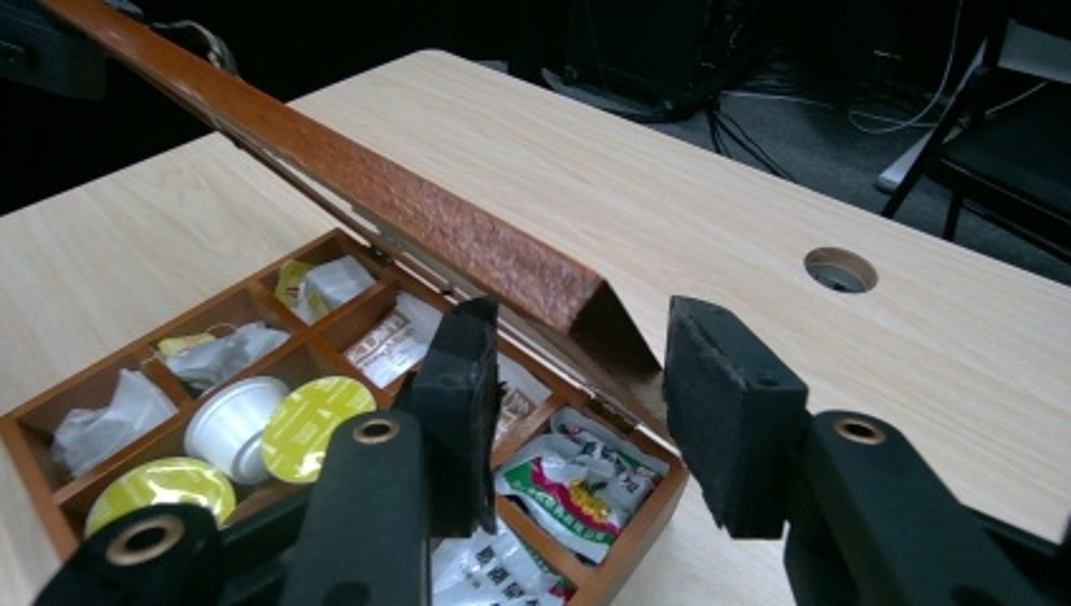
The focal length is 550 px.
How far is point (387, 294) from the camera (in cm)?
31.6
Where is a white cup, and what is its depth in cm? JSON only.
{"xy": [226, 430], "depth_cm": 25.6}
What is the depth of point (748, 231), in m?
0.426
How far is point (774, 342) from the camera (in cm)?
34.8
